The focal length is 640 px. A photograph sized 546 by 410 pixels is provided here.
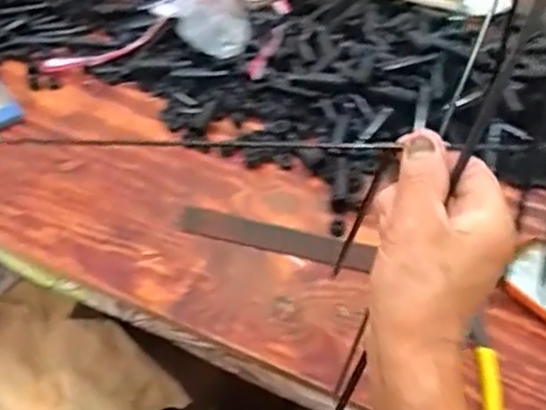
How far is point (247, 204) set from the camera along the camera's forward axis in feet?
2.299

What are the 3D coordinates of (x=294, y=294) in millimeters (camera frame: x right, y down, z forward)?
(20, 85, 597)

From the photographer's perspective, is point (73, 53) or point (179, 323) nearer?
point (179, 323)

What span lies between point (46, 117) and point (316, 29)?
369 millimetres

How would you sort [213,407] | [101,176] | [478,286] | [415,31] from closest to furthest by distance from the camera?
[478,286], [101,176], [415,31], [213,407]

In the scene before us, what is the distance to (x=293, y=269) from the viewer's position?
0.621 metres

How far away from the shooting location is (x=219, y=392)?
1.228 meters

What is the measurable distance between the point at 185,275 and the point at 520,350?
316 millimetres

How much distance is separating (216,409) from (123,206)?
676 millimetres

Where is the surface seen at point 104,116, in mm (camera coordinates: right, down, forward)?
(-202, -105, 784)

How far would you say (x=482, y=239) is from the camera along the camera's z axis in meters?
0.305

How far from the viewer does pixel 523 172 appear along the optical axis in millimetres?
707

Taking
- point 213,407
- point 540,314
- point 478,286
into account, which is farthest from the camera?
point 213,407

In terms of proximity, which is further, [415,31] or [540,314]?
[415,31]

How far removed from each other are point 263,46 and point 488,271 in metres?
0.599

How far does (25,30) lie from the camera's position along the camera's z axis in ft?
2.946

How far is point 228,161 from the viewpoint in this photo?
0.738m

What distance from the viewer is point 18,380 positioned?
36.98 inches

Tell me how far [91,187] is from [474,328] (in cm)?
42.3

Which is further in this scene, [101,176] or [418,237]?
[101,176]

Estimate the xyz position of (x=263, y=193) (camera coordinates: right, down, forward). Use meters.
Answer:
(-0.010, -0.012, 0.700)

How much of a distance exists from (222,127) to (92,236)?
0.214 metres

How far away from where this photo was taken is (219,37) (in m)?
0.847
